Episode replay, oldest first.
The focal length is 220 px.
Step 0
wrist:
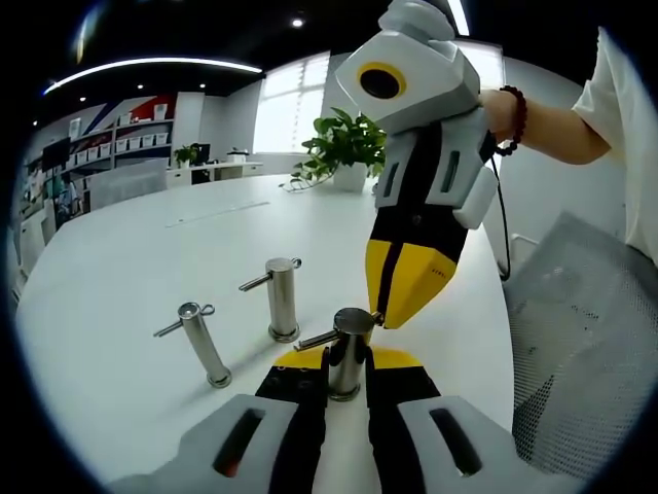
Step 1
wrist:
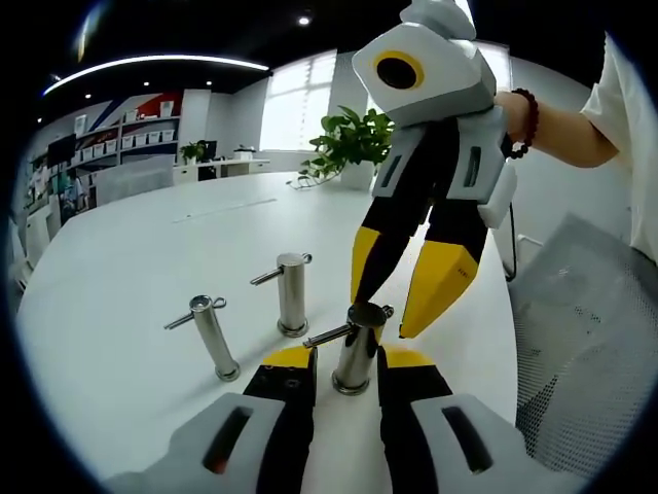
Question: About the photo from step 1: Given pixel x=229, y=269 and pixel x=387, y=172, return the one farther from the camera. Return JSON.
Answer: {"answer": "pixel x=229, y=269"}

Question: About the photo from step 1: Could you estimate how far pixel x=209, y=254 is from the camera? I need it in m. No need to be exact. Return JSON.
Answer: {"answer_m": 0.26}

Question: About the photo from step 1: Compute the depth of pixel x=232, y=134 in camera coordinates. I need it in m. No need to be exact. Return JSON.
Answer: {"answer_m": 4.25}

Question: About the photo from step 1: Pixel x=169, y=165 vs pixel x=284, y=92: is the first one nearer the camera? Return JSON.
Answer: {"answer": true}

